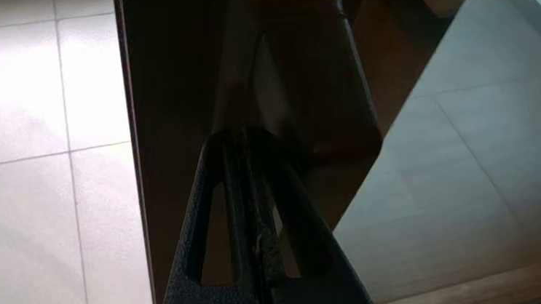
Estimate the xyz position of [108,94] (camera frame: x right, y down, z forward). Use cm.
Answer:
(-53.0, -18.6, 146.7)

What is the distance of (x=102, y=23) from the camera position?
163.3 cm

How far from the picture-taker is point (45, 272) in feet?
3.664

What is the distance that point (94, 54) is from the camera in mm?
1540

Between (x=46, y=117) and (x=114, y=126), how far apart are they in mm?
211

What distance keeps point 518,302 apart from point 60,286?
1190mm

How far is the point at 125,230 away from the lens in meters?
1.232

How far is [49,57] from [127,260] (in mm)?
771

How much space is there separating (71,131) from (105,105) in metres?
0.141

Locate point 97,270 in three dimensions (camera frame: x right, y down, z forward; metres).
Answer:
(-0.445, 0.304, 1.155)

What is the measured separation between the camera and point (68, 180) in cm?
126.9

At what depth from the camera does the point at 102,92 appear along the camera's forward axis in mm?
1464

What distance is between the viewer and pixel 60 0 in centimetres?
165.0

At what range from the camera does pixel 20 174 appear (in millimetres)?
1247

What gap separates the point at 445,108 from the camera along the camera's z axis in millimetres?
1607

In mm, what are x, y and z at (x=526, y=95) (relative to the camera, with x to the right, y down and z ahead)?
(838, -189, 1707)
